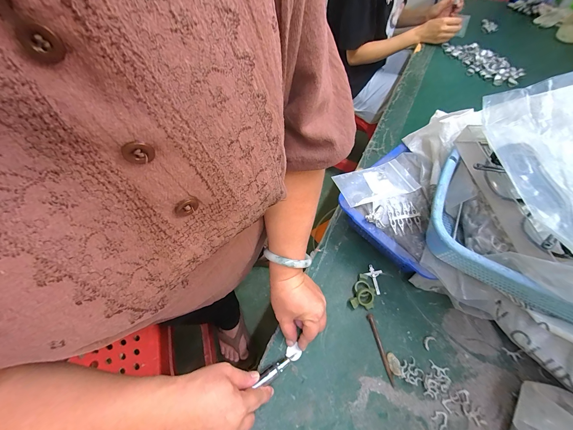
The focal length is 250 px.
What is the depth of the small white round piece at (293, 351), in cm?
35.5
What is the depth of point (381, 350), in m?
0.36
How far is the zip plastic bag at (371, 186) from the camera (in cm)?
41.7
